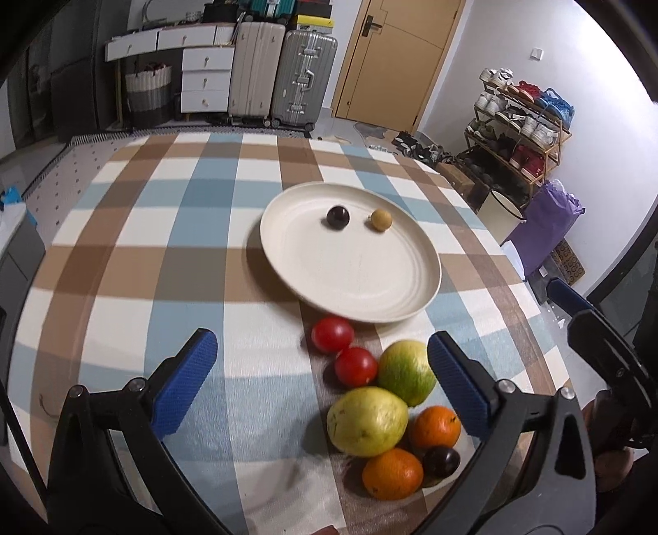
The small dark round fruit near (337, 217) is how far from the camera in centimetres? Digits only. 32.7
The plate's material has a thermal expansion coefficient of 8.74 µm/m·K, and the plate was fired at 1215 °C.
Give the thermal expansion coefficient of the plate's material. 8.74 µm/m·K
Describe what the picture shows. A round table with a checked cloth holds a pale plate with two small round fruits and a group of colourful fruits beside it, with black and blue gripper jaws in front and a shoe rack and suitcases behind.
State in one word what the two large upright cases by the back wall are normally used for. Travel
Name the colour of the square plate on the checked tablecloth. The plate is round, not square; it's off-white.
